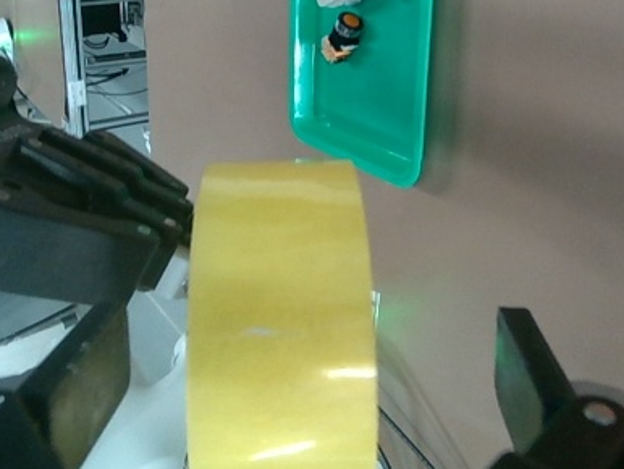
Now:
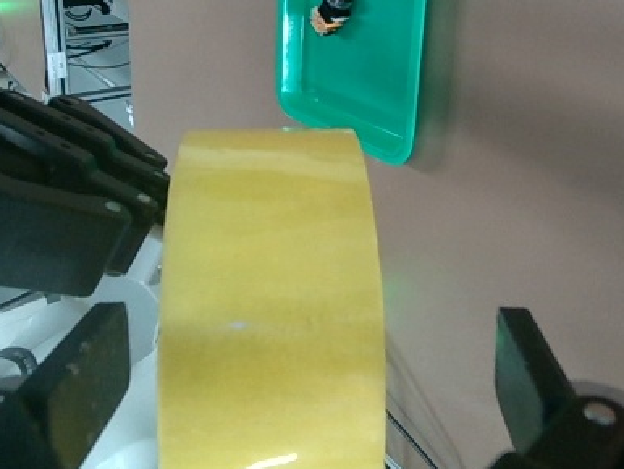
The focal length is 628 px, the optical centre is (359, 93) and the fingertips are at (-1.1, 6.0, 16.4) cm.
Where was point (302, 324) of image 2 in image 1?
[306, 328]
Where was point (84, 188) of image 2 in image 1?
[119, 214]
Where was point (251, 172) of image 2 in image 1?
[265, 195]
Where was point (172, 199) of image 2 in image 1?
[196, 224]
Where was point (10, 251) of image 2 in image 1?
[58, 269]
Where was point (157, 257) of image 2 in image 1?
[182, 274]
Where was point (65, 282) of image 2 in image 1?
[104, 296]
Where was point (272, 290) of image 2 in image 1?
[283, 296]
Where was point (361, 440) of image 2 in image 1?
[356, 429]
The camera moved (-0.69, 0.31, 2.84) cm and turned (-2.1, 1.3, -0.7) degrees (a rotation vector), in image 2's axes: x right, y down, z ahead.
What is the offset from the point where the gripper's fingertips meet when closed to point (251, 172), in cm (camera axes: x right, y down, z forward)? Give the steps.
Match in image 1: (265, 195)
Lens distortion: small
Without the rotation = (265, 195) rotated by (2.1, -1.3, 0.7) degrees = (250, 171)
Shift in x = 250 - 251 = -1 px, too small to triangulate
Estimated depth: about 17.6 cm
Right of the camera = (x - centre x) * depth / focal length = (251 - 359) * 17.6 / 628 = -3.0 cm
Down from the camera = (y - centre y) * depth / focal length = (172 - 93) * 17.6 / 628 = 2.2 cm
From the fingertips = (right, down, depth) - fingertips = (-3.0, 2.2, 17.6) - (-1.1, 6.0, 16.4) = (-1.9, -3.8, 1.2) cm
Is that point where the fingertips would close? no
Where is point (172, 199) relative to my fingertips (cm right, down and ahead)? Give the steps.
Match in image 1: (196, 224)
Lens distortion: small
Without the rotation = (196, 224) rotated by (2.1, -1.3, 0.7) degrees = (180, 199)
Shift in x = 180 - 172 = 8 px, too small to triangulate
Estimated depth: about 16.8 cm
Right of the camera = (x - centre x) * depth / focal length = (172 - 359) * 16.8 / 628 = -5.0 cm
Down from the camera = (y - centre y) * depth / focal length = (199 - 93) * 16.8 / 628 = 2.8 cm
From the fingertips = (right, down, depth) - fingertips = (-5.0, 2.8, 16.8) - (-1.1, 6.0, 16.4) = (-3.9, -3.2, 0.4) cm
Is that point where the fingertips would close? no
